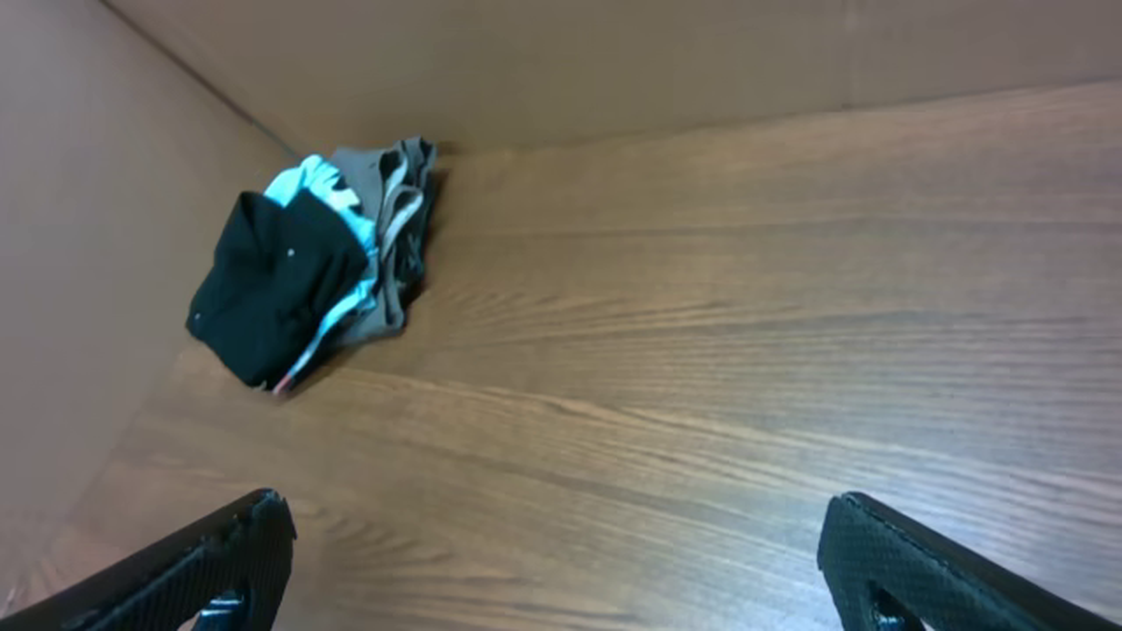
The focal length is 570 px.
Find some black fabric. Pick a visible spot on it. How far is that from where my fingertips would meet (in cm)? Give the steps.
Where the fingertips would meet: pixel (554, 521), depth: about 9.5 cm
Black fabric: pixel (290, 256), depth: about 69.3 cm
Ahead = object depth - fingertip depth = 69.3 - 9.5 = 59.8 cm
Right of the fingertips: about -32.5 cm
Down from the fingertips: about -10.4 cm
Straight-line distance = sqrt(ahead^2 + right^2 + down^2) = sqrt(59.8^2 + (-32.5)^2 + (-10.4)^2) = 68.9 cm
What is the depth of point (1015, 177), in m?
0.490
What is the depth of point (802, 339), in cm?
49.2
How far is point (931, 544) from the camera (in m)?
0.071
